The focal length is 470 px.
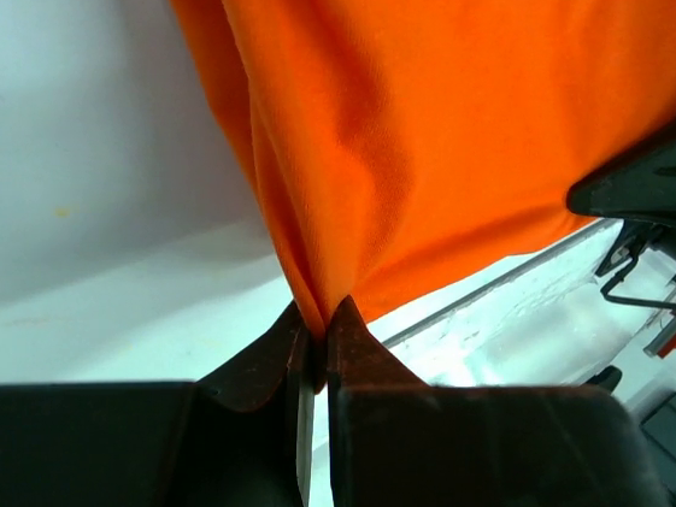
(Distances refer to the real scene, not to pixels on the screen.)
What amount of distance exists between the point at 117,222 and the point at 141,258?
0.017 m

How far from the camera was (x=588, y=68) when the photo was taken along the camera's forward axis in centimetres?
15.4

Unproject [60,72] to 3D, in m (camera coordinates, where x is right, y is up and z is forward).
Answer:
(-0.061, 0.040, 0.103)

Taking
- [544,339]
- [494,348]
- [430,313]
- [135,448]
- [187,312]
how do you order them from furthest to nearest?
1. [544,339]
2. [494,348]
3. [430,313]
4. [187,312]
5. [135,448]

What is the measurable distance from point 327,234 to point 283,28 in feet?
0.168

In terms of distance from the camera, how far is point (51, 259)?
13.1 cm

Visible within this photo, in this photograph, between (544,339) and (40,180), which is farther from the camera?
(544,339)

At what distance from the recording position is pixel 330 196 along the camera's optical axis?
4.98 inches

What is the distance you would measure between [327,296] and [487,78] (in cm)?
8.1

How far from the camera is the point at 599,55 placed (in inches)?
5.98

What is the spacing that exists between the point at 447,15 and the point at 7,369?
166mm

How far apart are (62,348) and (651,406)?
2.937 m

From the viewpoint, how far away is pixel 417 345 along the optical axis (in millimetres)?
320

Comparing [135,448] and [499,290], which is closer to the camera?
[135,448]

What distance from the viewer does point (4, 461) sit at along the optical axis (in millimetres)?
31

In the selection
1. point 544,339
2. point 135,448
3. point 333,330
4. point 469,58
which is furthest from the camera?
point 544,339

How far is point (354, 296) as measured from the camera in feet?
0.552

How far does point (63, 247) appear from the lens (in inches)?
5.13

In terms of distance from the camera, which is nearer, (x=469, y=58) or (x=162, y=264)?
(x=469, y=58)

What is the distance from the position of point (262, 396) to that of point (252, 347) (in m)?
0.028

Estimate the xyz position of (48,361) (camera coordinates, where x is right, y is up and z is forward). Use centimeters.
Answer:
(-9.4, -3.5, 15.4)

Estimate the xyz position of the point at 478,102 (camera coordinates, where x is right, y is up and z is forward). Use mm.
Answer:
(43, 46, 143)

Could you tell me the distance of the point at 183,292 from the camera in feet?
0.550
